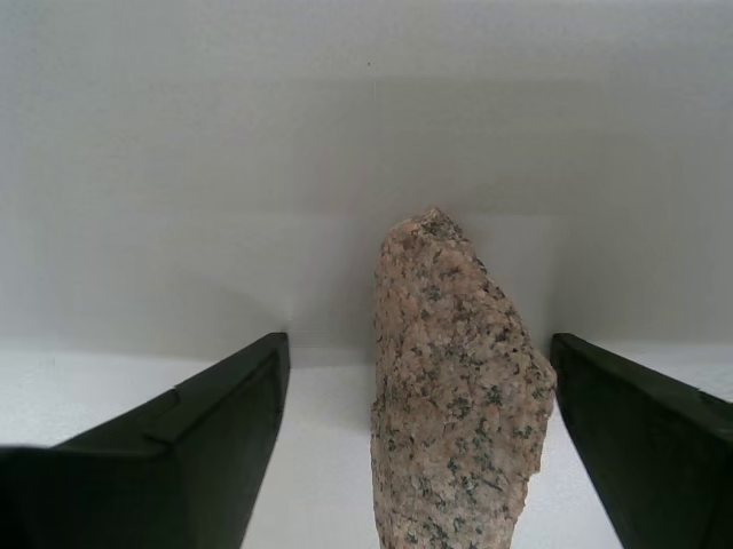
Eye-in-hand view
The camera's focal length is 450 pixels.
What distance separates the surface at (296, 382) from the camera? 4.5 in.
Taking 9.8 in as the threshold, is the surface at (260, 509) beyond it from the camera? No.
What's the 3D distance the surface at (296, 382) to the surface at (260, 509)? 1.5 in.
